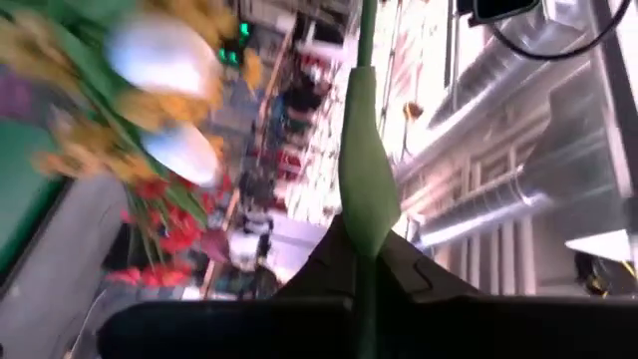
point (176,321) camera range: 1.4 in.
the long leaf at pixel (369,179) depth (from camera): 3.6 in.
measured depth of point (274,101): 157.6 in.
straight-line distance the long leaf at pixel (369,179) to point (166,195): 13.9 in.
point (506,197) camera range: 97.8 in.
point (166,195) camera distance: 15.1 in.
